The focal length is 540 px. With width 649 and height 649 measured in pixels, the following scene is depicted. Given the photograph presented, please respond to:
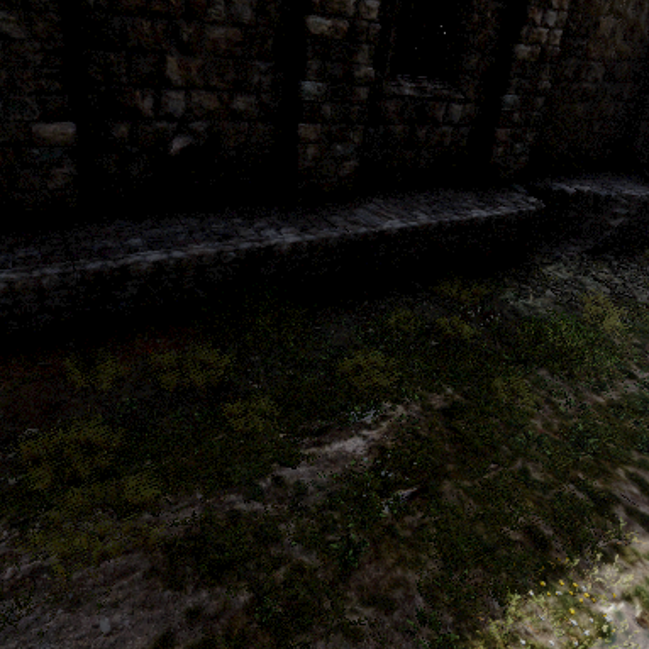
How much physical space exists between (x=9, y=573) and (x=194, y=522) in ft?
4.48

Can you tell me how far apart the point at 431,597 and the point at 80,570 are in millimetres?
2752

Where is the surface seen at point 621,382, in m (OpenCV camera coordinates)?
(4.14, 0.75, 7.73)

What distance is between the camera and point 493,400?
6.89 metres

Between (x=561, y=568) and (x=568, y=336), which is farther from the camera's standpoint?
(x=568, y=336)

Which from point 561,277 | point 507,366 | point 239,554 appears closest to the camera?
point 239,554

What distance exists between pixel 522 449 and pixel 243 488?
3154 millimetres

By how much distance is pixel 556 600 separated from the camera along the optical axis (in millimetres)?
4789

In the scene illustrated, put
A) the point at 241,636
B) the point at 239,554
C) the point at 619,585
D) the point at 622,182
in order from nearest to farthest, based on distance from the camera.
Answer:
the point at 241,636
the point at 239,554
the point at 619,585
the point at 622,182

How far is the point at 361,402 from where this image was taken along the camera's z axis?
6.48 meters

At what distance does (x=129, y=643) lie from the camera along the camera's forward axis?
13.3 ft

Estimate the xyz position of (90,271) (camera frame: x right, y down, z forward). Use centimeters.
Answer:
(-287, -67, 660)

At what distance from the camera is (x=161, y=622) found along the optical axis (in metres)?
4.20

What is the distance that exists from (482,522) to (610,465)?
1.99 m

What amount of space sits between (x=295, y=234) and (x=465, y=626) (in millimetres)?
5384

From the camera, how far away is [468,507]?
5500 millimetres

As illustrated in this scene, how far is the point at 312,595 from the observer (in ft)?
14.9

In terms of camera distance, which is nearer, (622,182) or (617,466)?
(617,466)

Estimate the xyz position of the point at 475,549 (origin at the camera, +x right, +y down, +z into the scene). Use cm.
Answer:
(134, 196, 510)

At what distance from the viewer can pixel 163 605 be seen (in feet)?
14.1

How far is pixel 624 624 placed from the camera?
182 inches

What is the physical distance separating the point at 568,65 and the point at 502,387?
27.8 ft

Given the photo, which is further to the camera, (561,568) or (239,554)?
(561,568)
